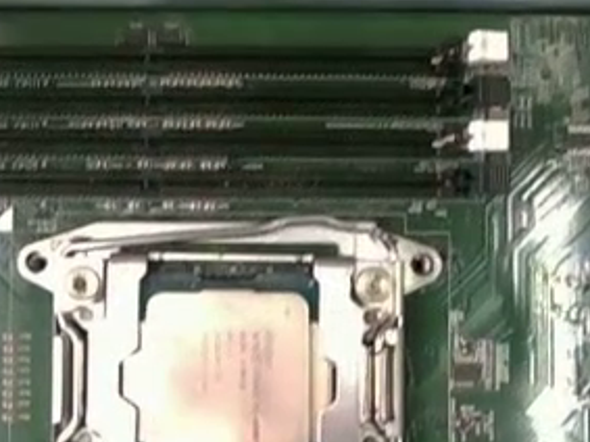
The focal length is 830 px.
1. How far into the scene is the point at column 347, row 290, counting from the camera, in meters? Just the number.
0.196
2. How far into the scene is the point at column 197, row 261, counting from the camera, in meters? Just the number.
0.197
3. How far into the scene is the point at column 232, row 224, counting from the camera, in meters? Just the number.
0.200
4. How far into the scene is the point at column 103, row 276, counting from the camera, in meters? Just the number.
0.195
